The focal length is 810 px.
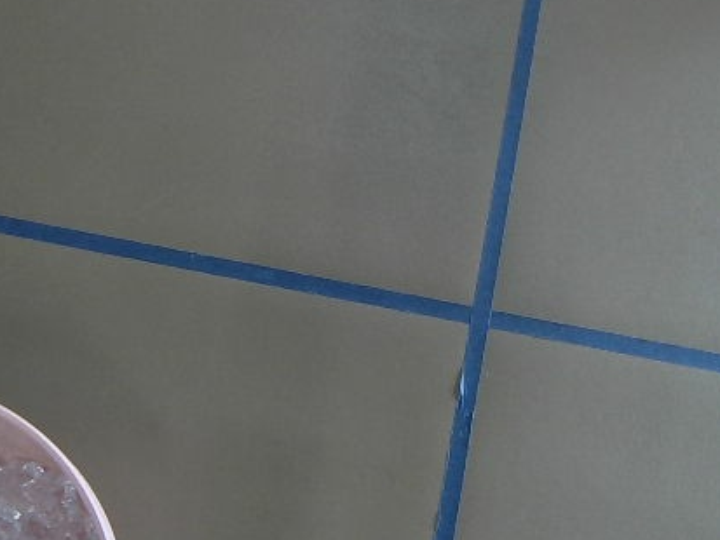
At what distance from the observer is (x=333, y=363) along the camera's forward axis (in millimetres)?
433

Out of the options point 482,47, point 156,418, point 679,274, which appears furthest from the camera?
point 482,47

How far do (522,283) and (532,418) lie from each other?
0.245 feet

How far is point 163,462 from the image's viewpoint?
41.7cm

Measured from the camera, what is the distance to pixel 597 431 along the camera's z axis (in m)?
0.428

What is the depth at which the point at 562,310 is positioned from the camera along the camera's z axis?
444mm

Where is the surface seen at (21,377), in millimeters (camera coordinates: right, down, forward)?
(-180, 57, 427)

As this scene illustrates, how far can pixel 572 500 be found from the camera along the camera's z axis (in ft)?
1.373

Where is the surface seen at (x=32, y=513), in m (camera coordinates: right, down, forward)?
(-0.154, 0.114, 0.375)

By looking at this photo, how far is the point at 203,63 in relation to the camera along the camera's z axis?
0.476 metres

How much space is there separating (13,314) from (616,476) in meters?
0.334

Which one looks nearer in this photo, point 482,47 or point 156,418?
point 156,418

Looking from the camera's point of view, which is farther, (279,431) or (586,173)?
(586,173)

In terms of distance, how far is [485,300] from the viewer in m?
0.444

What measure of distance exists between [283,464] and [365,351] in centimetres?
7.4

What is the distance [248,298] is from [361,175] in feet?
0.314

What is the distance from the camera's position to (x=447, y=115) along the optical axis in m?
0.471

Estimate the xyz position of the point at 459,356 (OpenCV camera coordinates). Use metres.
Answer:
(0.054, 0.047, 0.436)

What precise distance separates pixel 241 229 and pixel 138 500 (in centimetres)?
15.5

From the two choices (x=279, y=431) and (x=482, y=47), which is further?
(x=482, y=47)

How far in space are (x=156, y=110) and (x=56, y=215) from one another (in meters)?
0.082

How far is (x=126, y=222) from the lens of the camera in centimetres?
45.0

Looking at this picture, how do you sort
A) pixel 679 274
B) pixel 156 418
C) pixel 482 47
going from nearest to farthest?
pixel 156 418 < pixel 679 274 < pixel 482 47
